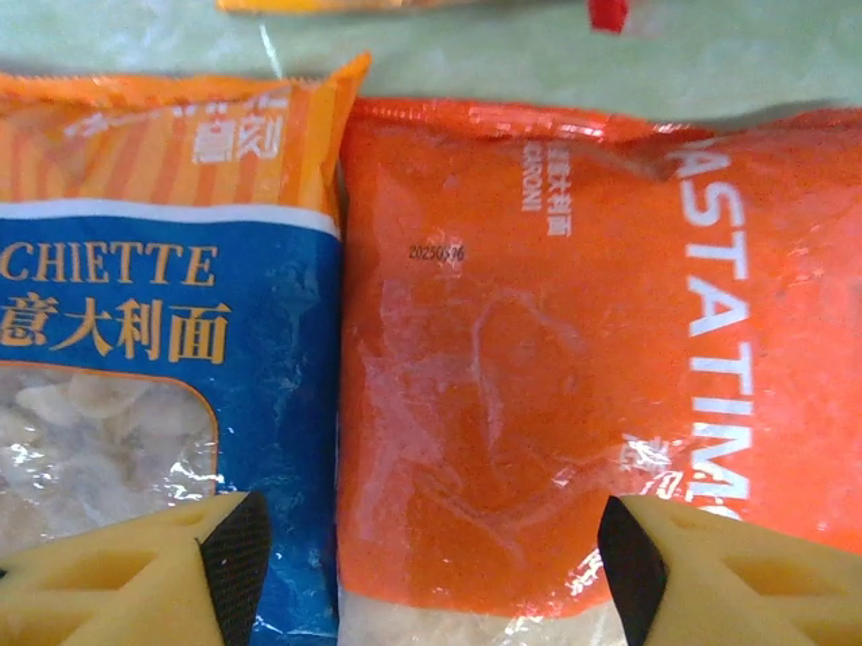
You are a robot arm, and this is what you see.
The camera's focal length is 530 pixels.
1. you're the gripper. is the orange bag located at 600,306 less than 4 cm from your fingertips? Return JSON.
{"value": false}
